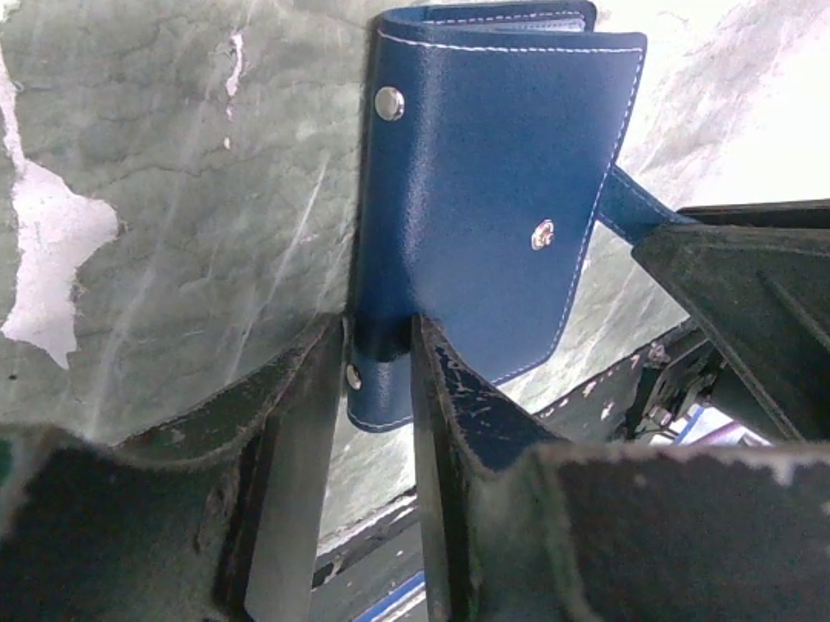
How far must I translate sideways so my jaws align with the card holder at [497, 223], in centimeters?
Something like 2.4 cm to the right.
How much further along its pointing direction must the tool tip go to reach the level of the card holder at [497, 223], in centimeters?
Roughly 2.1 cm ahead of the tips.
